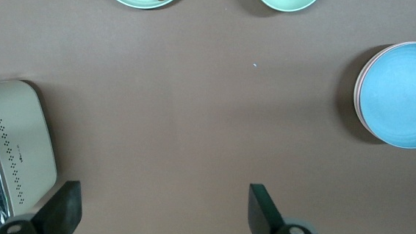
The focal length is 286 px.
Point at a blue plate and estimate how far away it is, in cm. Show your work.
Position in the image: (394, 96)
Endpoints: (384, 49), (384, 141)
Apparent size = 141 - 49 = 92 px
Physical size: about 17.8 cm
Depth = focal length * physical size / apparent size = 286 * 17.8 / 92 = 55.3 cm
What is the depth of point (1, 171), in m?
0.45
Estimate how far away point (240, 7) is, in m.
0.56
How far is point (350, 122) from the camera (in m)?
0.58
